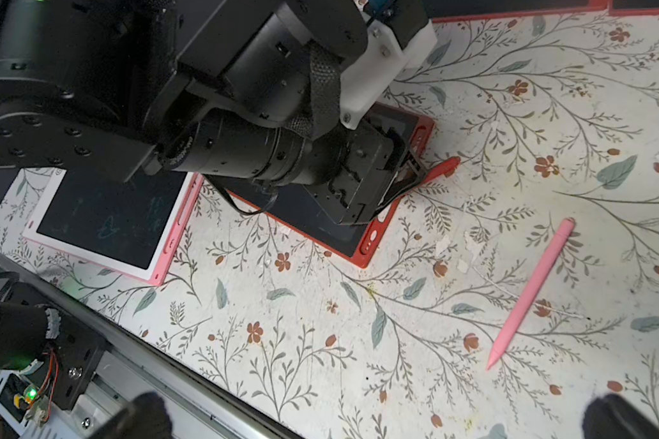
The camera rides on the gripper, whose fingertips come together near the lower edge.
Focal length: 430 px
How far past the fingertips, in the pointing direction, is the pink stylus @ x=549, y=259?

Approximately 19.8 centimetres.

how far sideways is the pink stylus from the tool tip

About 12.2 centimetres to the right, I think.

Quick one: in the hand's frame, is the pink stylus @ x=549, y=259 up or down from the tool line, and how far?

Go 10.8 centimetres down.

